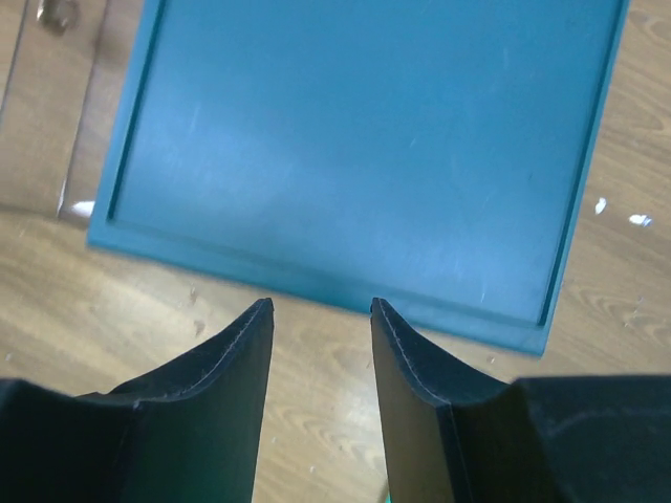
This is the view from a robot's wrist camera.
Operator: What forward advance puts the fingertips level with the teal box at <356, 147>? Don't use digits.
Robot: eighty-nine millimetres
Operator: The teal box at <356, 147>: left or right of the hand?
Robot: right
